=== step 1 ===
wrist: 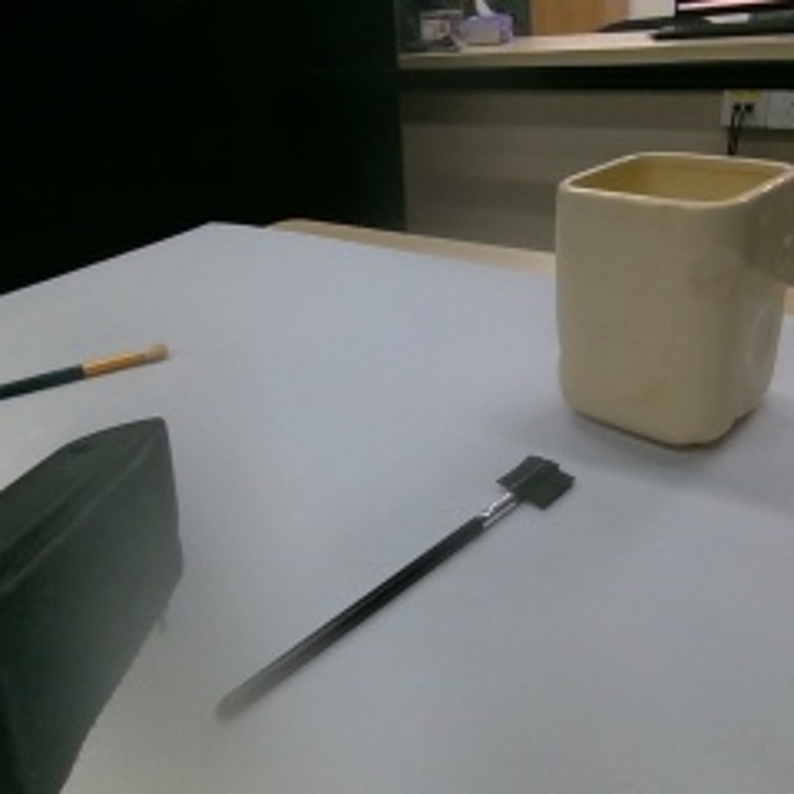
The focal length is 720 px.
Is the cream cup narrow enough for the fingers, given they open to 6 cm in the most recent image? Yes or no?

no

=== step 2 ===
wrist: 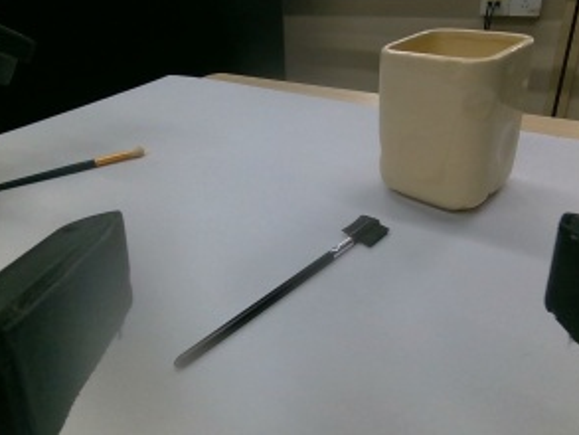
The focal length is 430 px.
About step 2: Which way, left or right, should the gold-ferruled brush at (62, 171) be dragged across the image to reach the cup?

right

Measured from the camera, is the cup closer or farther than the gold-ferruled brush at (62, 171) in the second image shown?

closer

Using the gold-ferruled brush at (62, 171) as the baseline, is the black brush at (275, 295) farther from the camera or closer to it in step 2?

closer

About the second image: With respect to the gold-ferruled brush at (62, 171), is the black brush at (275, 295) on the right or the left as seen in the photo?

right

